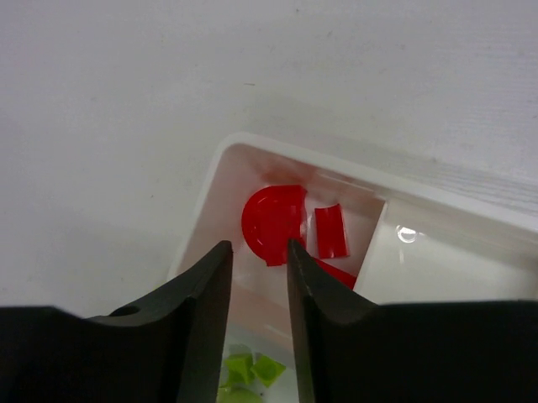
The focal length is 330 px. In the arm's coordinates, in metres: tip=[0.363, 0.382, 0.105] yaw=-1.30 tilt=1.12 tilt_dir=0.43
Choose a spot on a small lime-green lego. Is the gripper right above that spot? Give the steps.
Small lime-green lego: at (267, 369)
Where the gripper would land: (299, 256)
Error right in the picture: about -0.020 m
Error up in the picture: about -0.069 m
Picture right, in the arm's axes = (cos(yaw), sin(yaw)) = (cos(-1.30), sin(-1.30)) = (0.267, -0.964)
Picture up, in the arm's axes = (-sin(yaw), cos(yaw)) = (0.964, 0.267)
Move = error right * picture right + error up * picture up = -0.020 * (0.267, -0.964) + (-0.069) * (0.964, 0.267) = (-0.072, 0.001) m
Goal = tip + move = (0.363, 0.382) + (-0.072, 0.001) = (0.291, 0.383) m
Length of the move = sqrt((-0.072)^2 + 0.001^2) = 0.072 m
Lined up (within 0.02 m)? 0.072 >= 0.02, so no
